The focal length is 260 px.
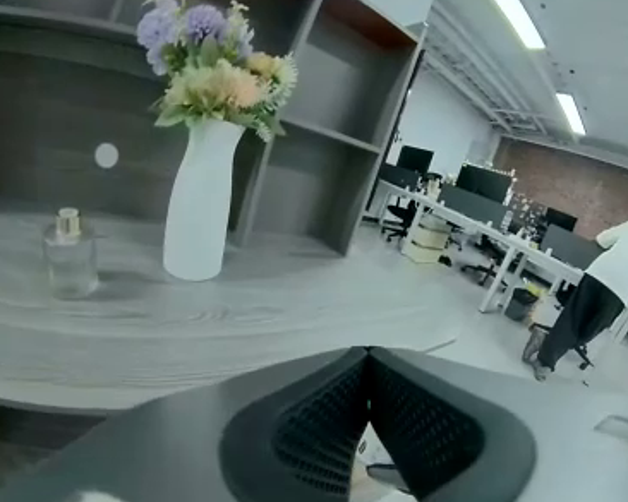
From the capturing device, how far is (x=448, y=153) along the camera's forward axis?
3.981 m

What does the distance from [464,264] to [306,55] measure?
3.626 meters

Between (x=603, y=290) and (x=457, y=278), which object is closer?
(x=603, y=290)

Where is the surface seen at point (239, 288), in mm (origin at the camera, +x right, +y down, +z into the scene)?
(-117, 60, 412)

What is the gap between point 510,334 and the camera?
1826mm

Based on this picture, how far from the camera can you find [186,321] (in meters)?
0.317

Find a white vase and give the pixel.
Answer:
[199, 203]

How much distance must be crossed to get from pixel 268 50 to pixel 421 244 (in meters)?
2.907

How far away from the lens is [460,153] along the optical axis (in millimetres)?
4072

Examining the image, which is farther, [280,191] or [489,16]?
[489,16]

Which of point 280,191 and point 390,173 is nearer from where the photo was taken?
point 280,191

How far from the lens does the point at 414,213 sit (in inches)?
133.66

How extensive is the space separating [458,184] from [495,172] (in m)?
0.435

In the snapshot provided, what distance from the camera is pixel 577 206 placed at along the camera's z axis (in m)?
2.912

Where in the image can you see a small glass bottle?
[69, 254]

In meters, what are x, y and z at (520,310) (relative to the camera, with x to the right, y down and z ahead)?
(1.984, 0.655, 2.027)

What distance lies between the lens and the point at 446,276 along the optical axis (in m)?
2.805

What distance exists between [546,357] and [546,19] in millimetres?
2958

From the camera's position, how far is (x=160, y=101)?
296 mm
